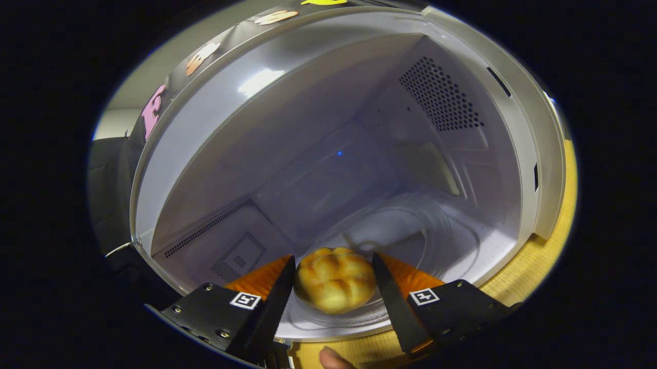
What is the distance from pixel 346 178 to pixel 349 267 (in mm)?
182

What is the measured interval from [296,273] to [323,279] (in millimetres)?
29

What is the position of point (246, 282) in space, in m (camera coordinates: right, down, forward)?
(-0.057, 0.069, 0.084)

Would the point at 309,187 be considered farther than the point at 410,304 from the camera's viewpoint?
Yes

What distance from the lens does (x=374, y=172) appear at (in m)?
0.27

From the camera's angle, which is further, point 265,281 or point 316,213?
point 316,213

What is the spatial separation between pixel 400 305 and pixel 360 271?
4.8 centimetres

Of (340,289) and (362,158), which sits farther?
(362,158)

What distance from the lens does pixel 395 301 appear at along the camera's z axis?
72 millimetres

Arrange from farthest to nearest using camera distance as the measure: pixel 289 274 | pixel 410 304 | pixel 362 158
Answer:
pixel 362 158 > pixel 289 274 > pixel 410 304

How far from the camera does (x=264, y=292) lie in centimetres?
7.6

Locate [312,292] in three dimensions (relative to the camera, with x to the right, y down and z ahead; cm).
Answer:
(-1.5, 8.5, 10.0)

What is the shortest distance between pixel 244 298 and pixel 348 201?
9.30 inches

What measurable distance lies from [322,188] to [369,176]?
8.0cm

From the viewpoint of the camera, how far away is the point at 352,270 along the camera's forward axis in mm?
111

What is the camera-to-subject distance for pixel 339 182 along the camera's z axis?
27.2 centimetres

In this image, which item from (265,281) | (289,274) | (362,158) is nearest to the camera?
(265,281)

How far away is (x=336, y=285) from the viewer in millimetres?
99

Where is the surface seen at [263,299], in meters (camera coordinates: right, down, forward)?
(-0.039, 0.070, 0.069)

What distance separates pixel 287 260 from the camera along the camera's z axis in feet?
0.41

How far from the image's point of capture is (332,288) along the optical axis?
97mm

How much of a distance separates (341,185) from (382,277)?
19.0 centimetres

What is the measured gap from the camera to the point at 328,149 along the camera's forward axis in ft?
0.84
